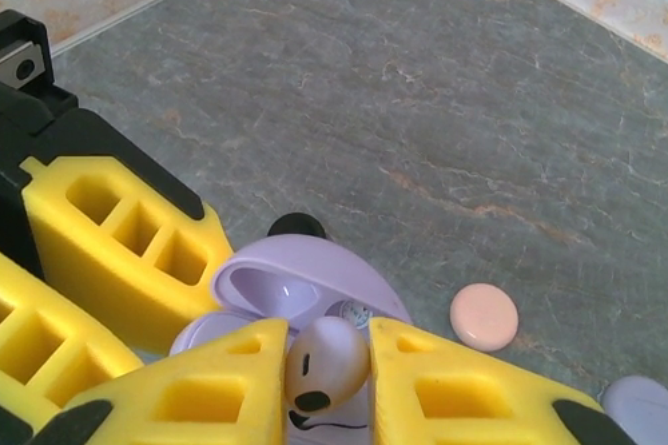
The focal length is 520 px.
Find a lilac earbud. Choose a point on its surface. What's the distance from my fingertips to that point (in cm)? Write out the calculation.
Where the fingertips would meet: at (332, 343), depth ≈ 9.3 cm
Lilac earbud: at (329, 354), depth ≈ 8.4 cm
Ahead = object depth - fingertip depth = 8.4 - 9.3 = -0.9 cm
Right of the fingertips ≈ 0.0 cm
Down from the fingertips ≈ -0.2 cm
Distance = √(ahead² + right² + down²) = √((-0.9)² + 0.0² + (-0.2)²) = 0.9 cm
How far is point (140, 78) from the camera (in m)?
0.568
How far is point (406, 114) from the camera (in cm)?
52.1
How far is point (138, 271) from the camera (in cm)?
11.1
